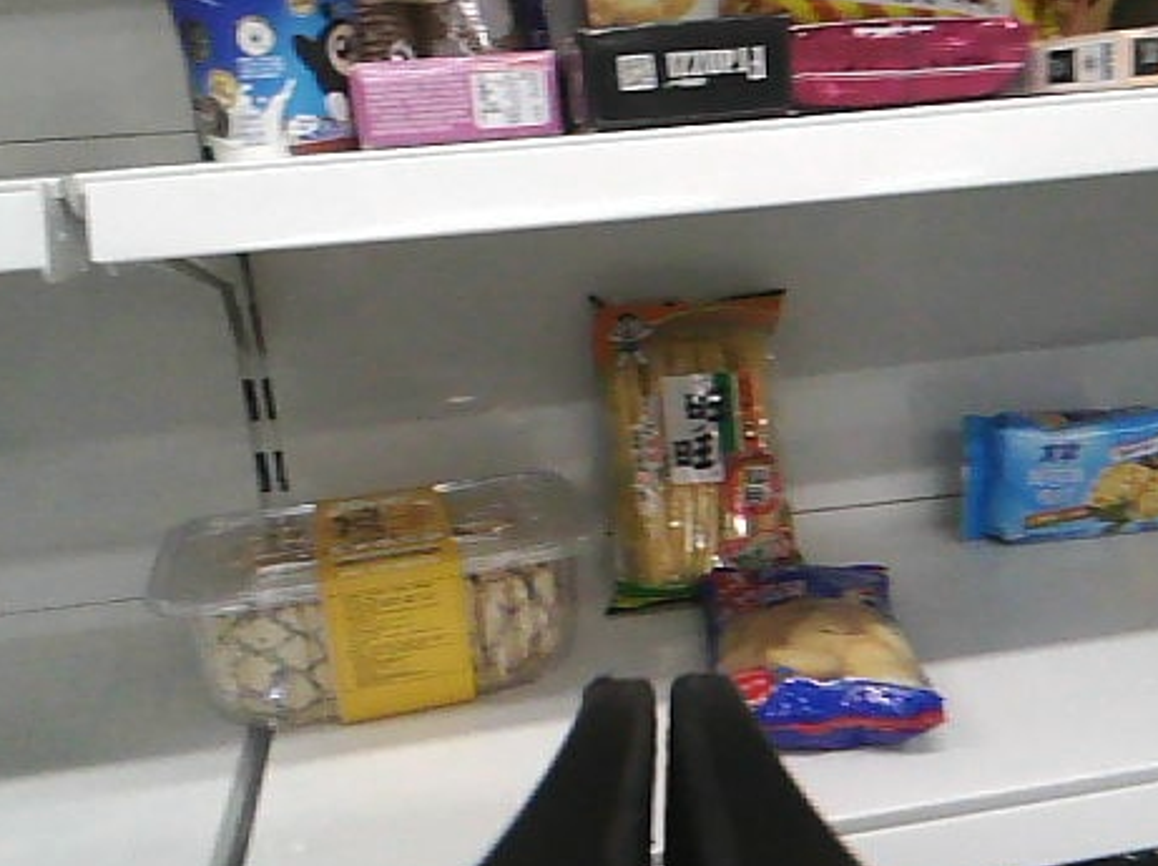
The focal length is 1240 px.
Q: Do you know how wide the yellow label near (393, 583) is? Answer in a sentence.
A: Measured across, the yellow label near (393, 583) comes to 2.8 in.
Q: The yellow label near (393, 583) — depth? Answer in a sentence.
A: The yellow label near (393, 583) sits 24.9 in from the camera.
